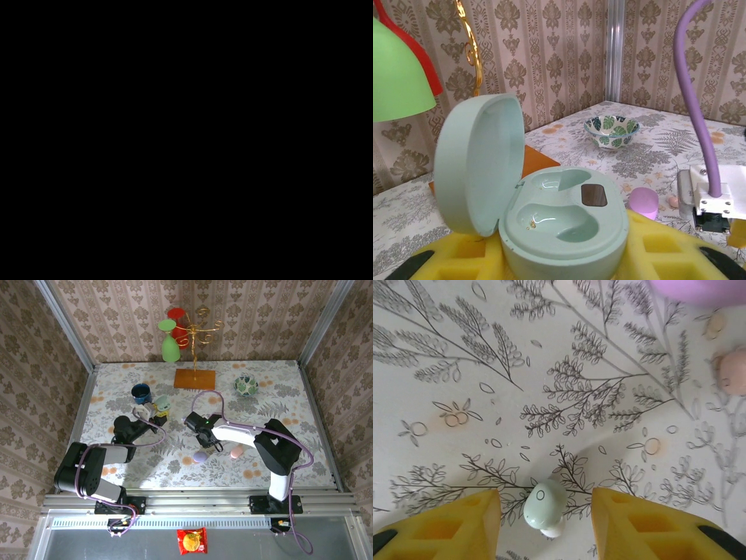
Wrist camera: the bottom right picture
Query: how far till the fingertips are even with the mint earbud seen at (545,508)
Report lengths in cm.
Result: 0.7
